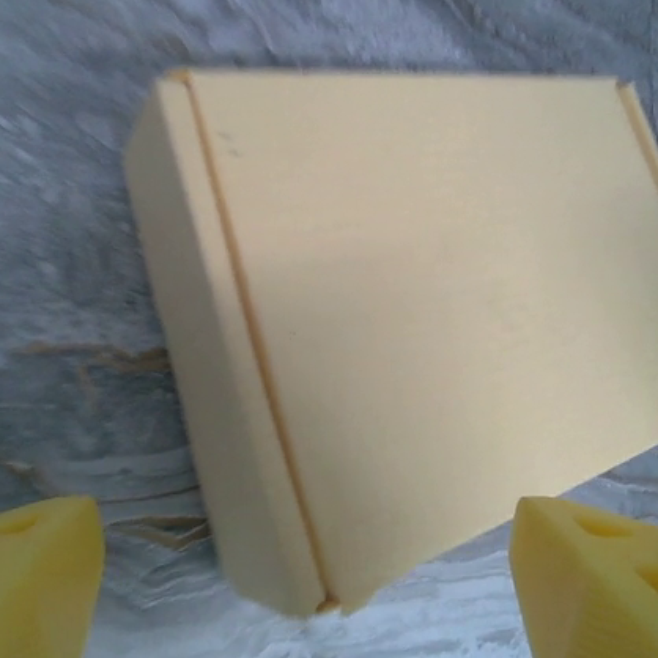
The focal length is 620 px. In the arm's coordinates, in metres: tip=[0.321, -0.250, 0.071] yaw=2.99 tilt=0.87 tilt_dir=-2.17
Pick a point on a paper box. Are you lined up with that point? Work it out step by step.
Paper box: at (438, 306)
Spot straight below the gripper: (259, 528)
Offset right in the image ≈ 0.037 m
Offset up in the image ≈ 0.044 m
Image right, in the arm's axes = (cos(yaw), sin(yaw)) = (cos(2.99), sin(2.99)) = (-0.989, 0.151)
Image up, in the arm's axes = (-sin(yaw), cos(yaw)) = (-0.151, -0.989)
Move = offset right × image right + offset up × image up = 0.037 × (-0.989, 0.151) + 0.044 × (-0.151, -0.989) = (-0.043, -0.038) m
Target = tip + move = (0.321, -0.250) + (-0.043, -0.038) = (0.278, -0.288) m
Distance to move = √((-0.043)² + (-0.038)²) = 0.057 m
Lined up (within 0.02 m)? 0.057 ≥ 0.02, so no
